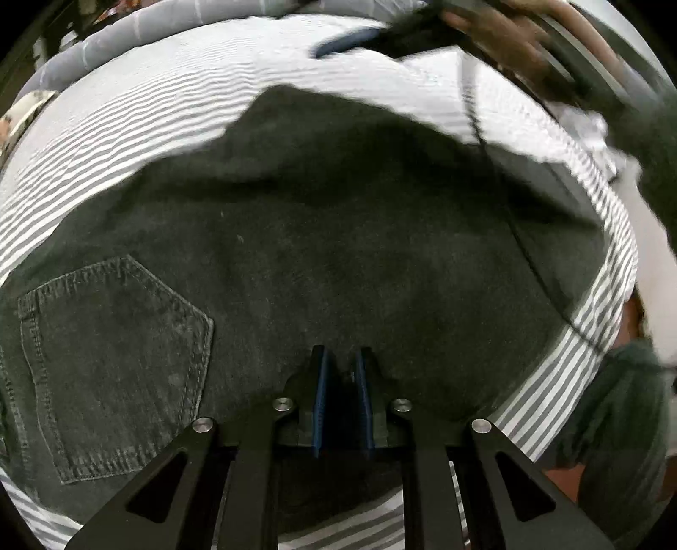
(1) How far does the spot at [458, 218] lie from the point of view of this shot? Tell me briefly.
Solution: It's roughly 16.7 cm from the lens.
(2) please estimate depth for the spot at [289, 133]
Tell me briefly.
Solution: Estimated at 14.5 cm.
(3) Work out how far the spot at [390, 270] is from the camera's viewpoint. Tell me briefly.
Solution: Roughly 13.7 cm.
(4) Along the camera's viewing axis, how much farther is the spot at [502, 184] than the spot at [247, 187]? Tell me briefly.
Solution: Around 6.2 cm deeper.
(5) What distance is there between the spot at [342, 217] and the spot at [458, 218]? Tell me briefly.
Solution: It comes to 8.7 cm.
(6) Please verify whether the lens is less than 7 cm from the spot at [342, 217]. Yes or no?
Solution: no
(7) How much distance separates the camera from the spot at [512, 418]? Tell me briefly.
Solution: Somewhere near 13.1 cm.
